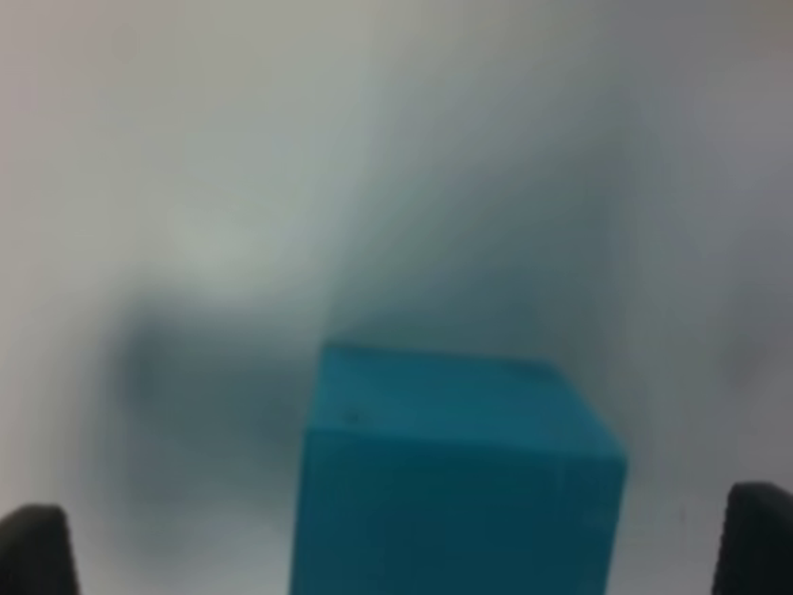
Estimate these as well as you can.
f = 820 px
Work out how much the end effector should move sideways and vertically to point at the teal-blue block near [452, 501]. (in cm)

right 0.7 centimetres, up 1.6 centimetres

